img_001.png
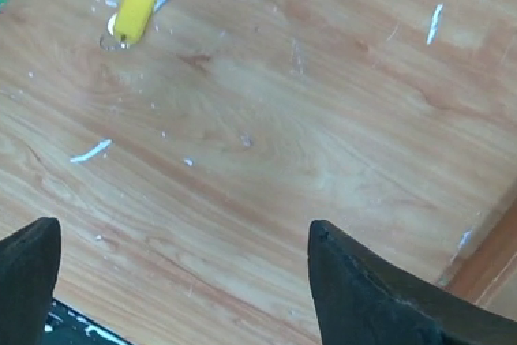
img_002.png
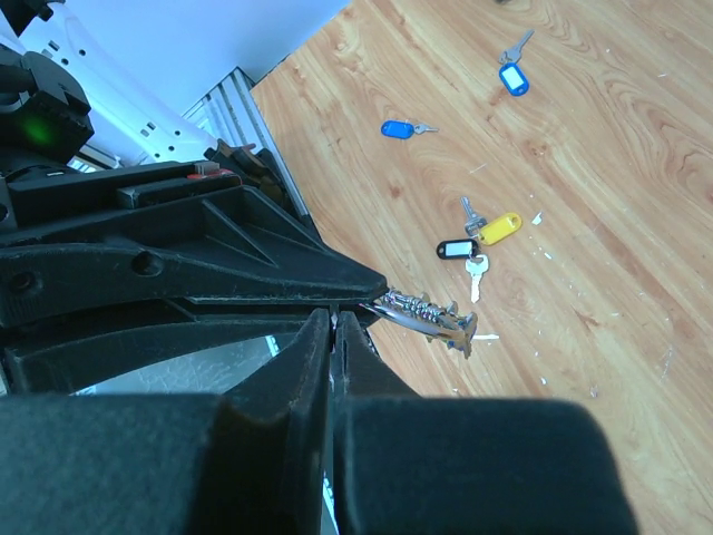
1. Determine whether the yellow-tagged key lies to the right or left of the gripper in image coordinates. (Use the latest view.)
right
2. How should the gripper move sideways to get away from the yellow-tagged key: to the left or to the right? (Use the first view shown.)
right
